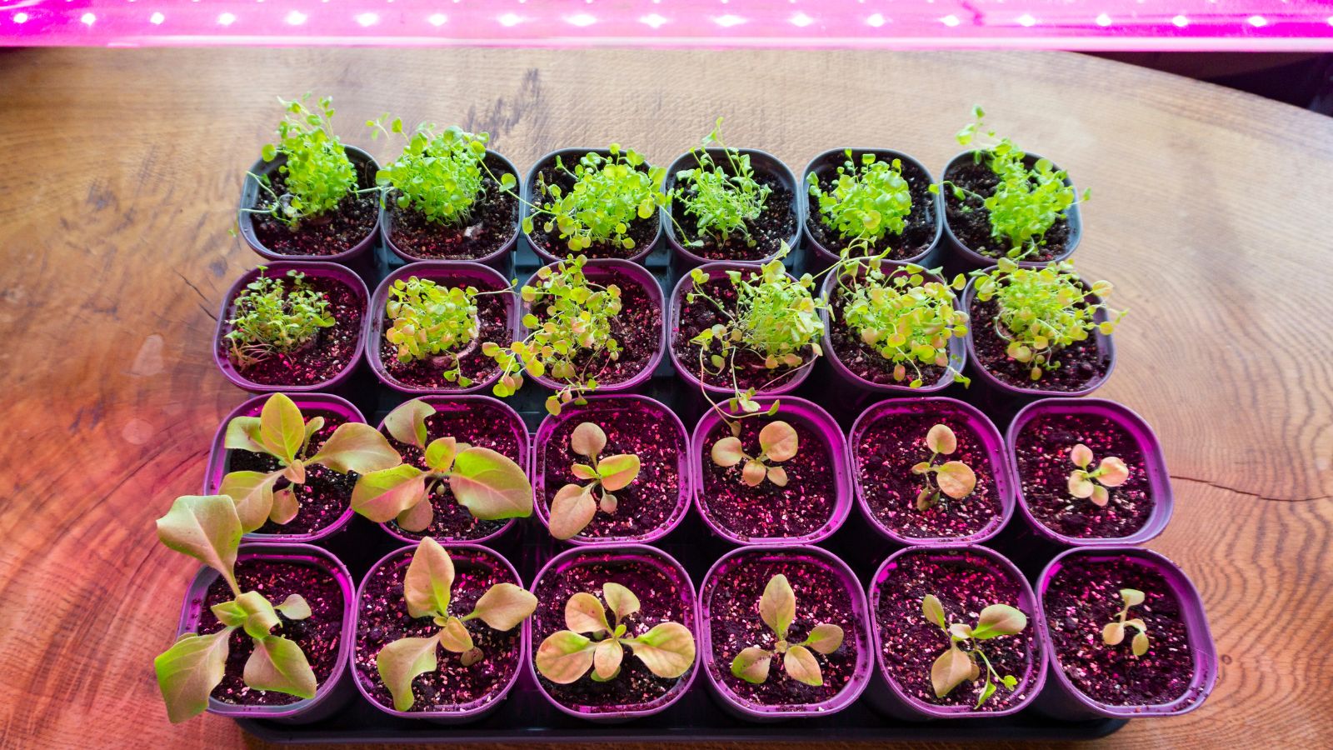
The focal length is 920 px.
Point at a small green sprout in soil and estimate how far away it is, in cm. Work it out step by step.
Pixel: (247, 612)
Edges: (199, 498), (247, 685)
Size in the image = sqrt((247 - 199)**2 + (685 - 498)**2) = 193 px
True size ~ 7.2 cm
Distance from the camera = focal length * true size / size in the image = 920 * 7.2 / 193 = 34.3 cm
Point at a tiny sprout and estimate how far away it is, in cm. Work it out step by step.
Pixel: (452, 627)
Edges: (383, 679), (512, 583)
Size in the image = sqrt((512 - 383)**2 + (679 - 583)**2) = 161 px
True size ~ 6.1 cm
Distance from the camera = focal length * true size / size in the image = 920 * 6.1 / 161 = 34.9 cm
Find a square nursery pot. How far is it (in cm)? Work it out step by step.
Pixel: (304, 632)
Edges: (260, 545), (310, 722)
Size in the image = sqrt((310 - 260)**2 + (722 - 545)**2) = 184 px
True size ~ 7.6 cm
Distance from the camera = focal length * true size / size in the image = 920 * 7.6 / 184 = 38.0 cm
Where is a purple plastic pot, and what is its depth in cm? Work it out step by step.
Pixel: (1193, 621)
Edges: (1045, 714), (1197, 590)
Size in the image = sqrt((1197 - 1045)**2 + (714 - 590)**2) = 196 px
True size ~ 8.2 cm
Distance from the camera = focal length * true size / size in the image = 920 * 8.2 / 196 = 38.5 cm
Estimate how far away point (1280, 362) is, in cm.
48.5
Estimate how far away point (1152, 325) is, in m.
0.492
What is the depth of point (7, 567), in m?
0.423
